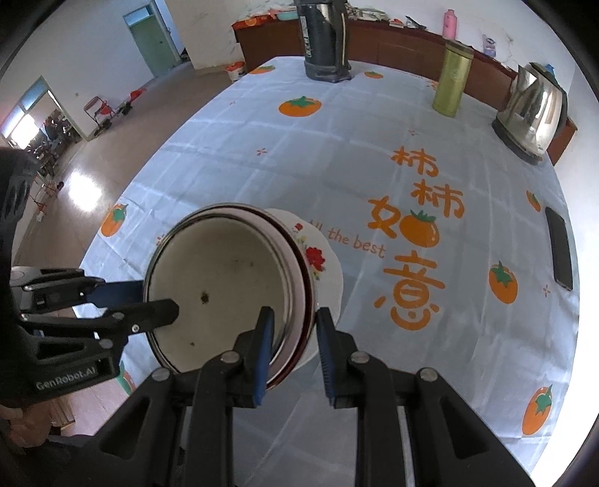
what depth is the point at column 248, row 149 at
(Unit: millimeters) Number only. 363
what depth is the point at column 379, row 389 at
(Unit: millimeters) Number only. 60
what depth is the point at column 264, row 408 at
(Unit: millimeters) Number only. 204
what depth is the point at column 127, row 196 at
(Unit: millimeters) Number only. 385
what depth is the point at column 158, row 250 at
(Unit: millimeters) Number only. 141
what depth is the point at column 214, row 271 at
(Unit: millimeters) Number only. 168
